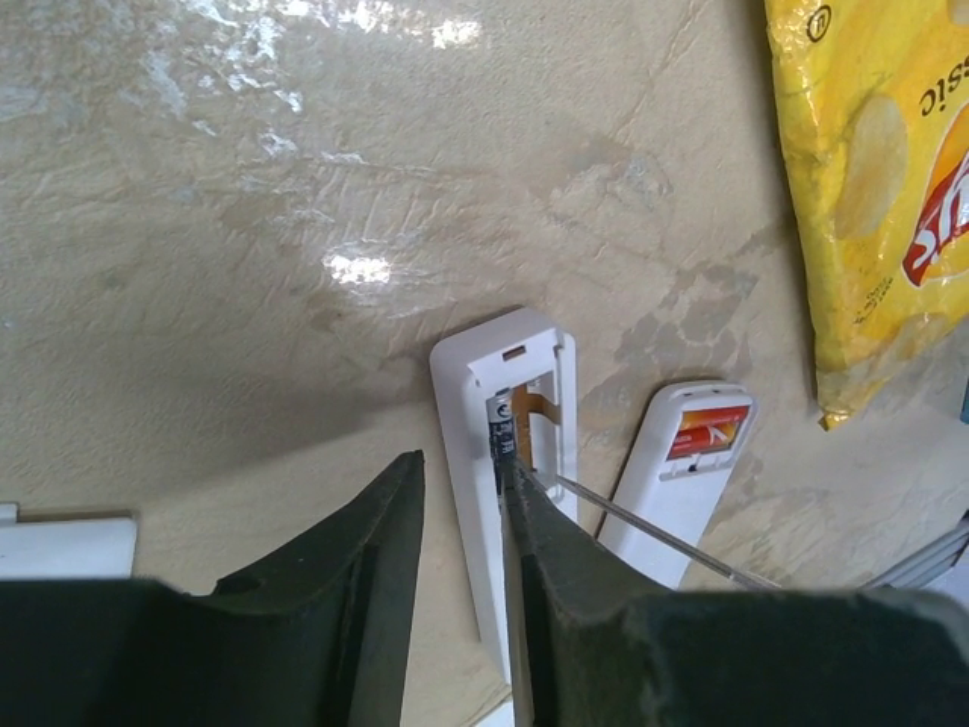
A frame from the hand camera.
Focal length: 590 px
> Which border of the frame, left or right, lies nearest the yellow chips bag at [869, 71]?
Right.
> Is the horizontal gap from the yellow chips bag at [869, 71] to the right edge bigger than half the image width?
No.
